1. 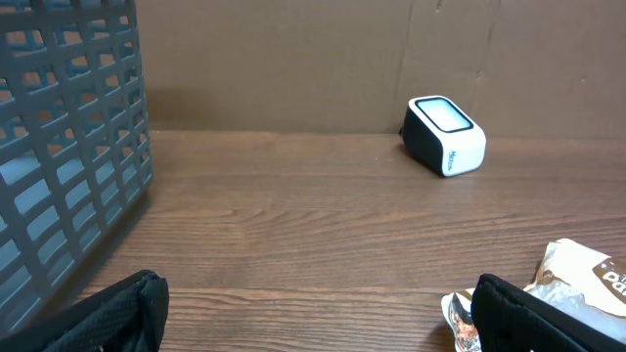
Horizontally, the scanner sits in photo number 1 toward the right.
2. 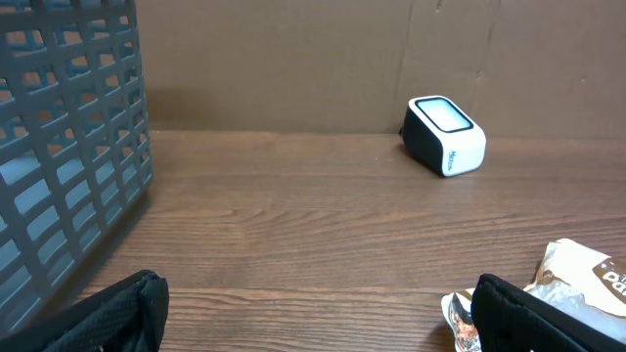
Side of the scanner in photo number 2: right.
